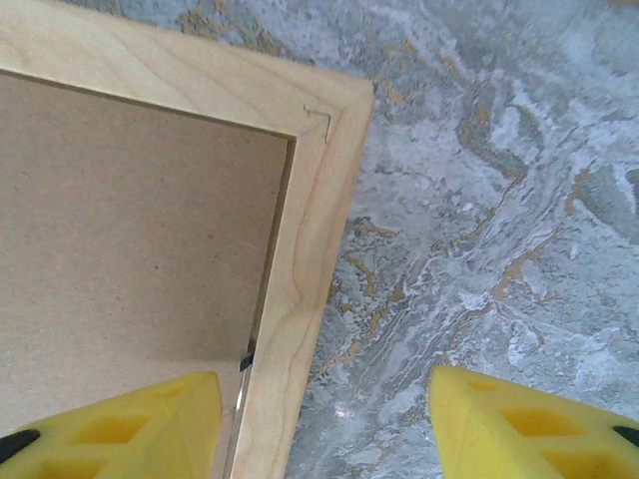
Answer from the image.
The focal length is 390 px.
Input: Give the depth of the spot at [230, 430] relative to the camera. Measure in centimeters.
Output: 11.2 cm.
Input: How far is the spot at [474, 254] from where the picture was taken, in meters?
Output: 0.115 m.
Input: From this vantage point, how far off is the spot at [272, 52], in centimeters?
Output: 9.6 cm.
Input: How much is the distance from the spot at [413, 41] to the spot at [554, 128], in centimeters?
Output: 4.7 cm.
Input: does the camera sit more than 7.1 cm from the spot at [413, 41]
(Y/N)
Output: Y.
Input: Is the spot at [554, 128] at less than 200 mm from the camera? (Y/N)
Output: Y.
